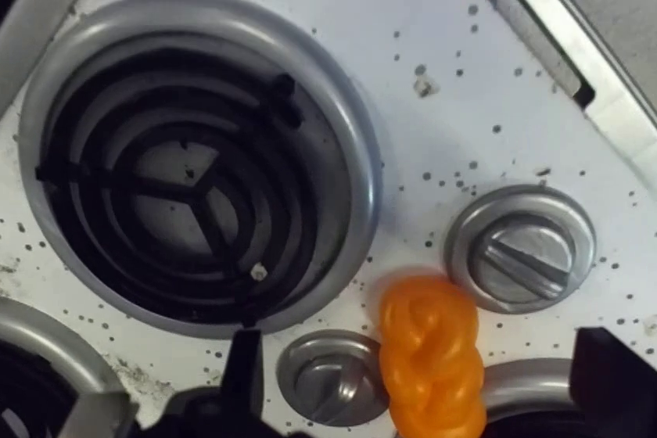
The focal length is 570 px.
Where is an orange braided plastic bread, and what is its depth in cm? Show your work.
Location: (432, 367)
Opposite edges: (380, 372), (483, 360)
Span in the image = √((483 − 380)² + (372 − 360)²) = 104 px
True span ≈ 4.0 cm
Distance = focal length × true span ÷ span in the image = 570 × 4.0 ÷ 104 = 21.9 cm
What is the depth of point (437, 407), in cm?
21.8
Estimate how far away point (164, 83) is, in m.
0.193
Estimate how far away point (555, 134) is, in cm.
19.6
